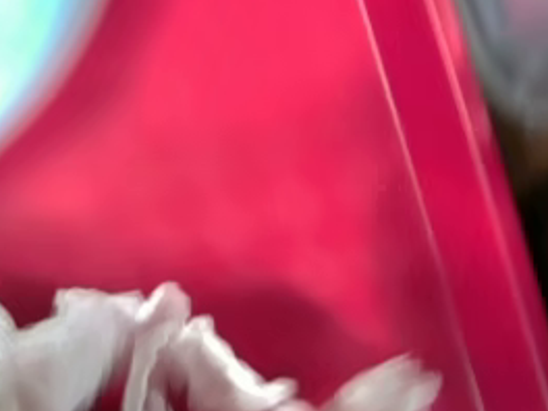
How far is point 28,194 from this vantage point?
176mm

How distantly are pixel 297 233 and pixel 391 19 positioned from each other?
5.6cm

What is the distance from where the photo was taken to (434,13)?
0.163 m

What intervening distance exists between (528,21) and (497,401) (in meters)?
0.089

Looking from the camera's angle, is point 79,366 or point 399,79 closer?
point 79,366

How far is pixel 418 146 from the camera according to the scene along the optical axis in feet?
0.570

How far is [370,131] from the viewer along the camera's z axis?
17.5 centimetres

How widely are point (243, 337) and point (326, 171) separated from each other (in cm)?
4.8

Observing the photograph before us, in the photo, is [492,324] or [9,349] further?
[492,324]

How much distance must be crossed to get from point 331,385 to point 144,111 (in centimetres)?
8.5

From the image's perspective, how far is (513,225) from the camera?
16.5cm

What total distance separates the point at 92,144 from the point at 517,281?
107 millimetres

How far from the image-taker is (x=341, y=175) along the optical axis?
0.176 m

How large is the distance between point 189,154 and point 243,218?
22mm

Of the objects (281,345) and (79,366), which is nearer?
(79,366)

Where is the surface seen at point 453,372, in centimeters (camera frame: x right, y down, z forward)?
(4.3, 4.1, 17.8)

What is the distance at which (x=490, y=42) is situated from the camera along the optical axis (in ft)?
0.550

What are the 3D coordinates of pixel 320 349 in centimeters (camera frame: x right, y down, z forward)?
(1.1, 3.7, 17.8)

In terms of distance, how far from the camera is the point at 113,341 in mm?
157

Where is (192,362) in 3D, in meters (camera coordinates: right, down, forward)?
(-0.020, 0.037, 0.160)

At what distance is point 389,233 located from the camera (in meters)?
0.176
